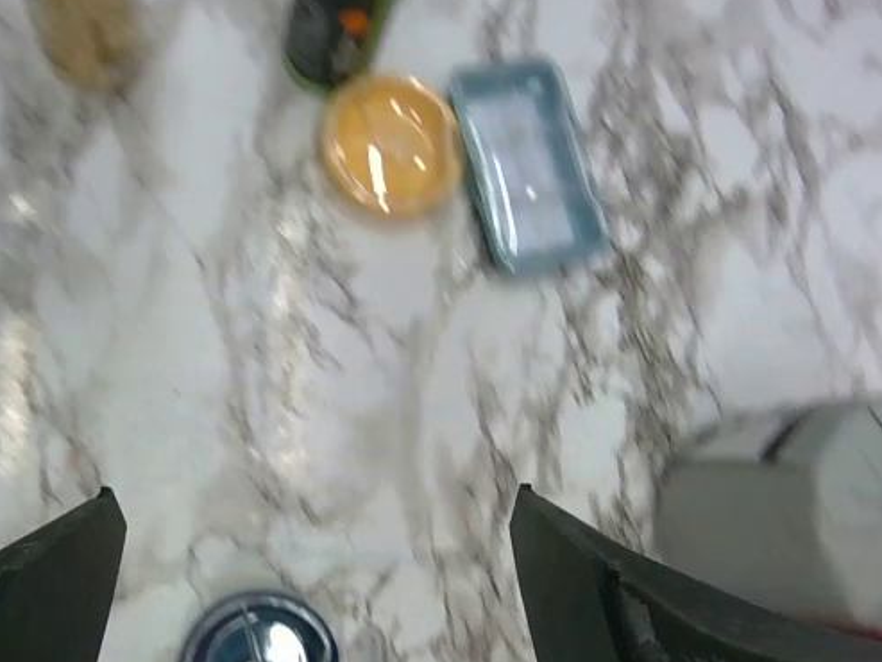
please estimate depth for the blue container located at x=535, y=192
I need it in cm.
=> About 38.4 cm
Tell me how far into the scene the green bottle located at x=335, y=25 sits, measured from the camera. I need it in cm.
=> About 31.8 cm
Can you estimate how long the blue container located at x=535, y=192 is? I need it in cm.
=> About 11.7 cm
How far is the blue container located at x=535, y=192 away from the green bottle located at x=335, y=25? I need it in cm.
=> About 13.8 cm
